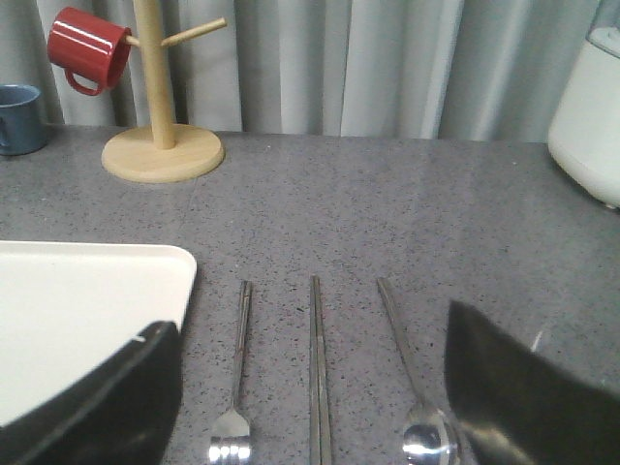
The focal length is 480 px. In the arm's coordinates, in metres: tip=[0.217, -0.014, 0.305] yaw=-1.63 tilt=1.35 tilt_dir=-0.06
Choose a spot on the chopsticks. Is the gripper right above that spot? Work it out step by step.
Chopsticks: at (318, 379)
Where the gripper would land: below the image
Gap right in the image ≈ 0.004 m
Gap up in the image ≈ 0.145 m
Image right, in the arm's axes = (cos(yaw), sin(yaw)) = (cos(-1.63), sin(-1.63)) = (-0.059, -0.998)
Image up, in the arm's axes = (-sin(yaw), cos(yaw)) = (0.998, -0.059)
Move = gap right × image right + gap up × image up = 0.004 × (-0.059, -0.998) + 0.145 × (0.998, -0.059) = (0.144, -0.013) m
Target = tip + move = (0.217, -0.014) + (0.144, -0.013) = (0.361, -0.027) m
Distance to move = √(0.144² + (-0.013)²) = 0.145 m
Lined up (within 0.02 m)? 0.145 ≥ 0.02, so no
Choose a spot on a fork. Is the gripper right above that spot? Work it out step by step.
Fork: at (236, 383)
Where the gripper would land: below the image
Gap right in the image ≈ -0.053 m
Gap up in the image ≈ 0.139 m
Image right, in the arm's axes = (cos(yaw), sin(yaw)) = (cos(-1.63), sin(-1.63)) = (-0.059, -0.998)
Image up, in the arm's axes = (-sin(yaw), cos(yaw)) = (0.998, -0.059)
Move = gap right × image right + gap up × image up = -0.053 × (-0.059, -0.998) + 0.139 × (0.998, -0.059) = (0.142, 0.045) m
Target = tip + move = (0.217, -0.014) + (0.142, 0.045) = (0.359, 0.031) m
Distance to move = √(0.142² + 0.045²) = 0.149 m
Lined up (within 0.02 m)? 0.149 ≥ 0.02, so no
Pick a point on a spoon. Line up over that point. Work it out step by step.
Spoon: at (413, 383)
Where the gripper would land: below the image
Gap right in the image ≈ 0.073 m
Gap up in the image ≈ 0.147 m
Image right, in the arm's axes = (cos(yaw), sin(yaw)) = (cos(-1.63), sin(-1.63)) = (-0.059, -0.998)
Image up, in the arm's axes = (-sin(yaw), cos(yaw)) = (0.998, -0.059)
Move = gap right × image right + gap up × image up = 0.073 × (-0.059, -0.998) + 0.147 × (0.998, -0.059) = (0.142, -0.082) m
Target = tip + move = (0.217, -0.014) + (0.142, -0.082) = (0.359, -0.096) m
Distance to move = √(0.142² + (-0.082)²) = 0.164 m
Lined up before the move (within 0.02 m)? 0.164 ≥ 0.02, so no
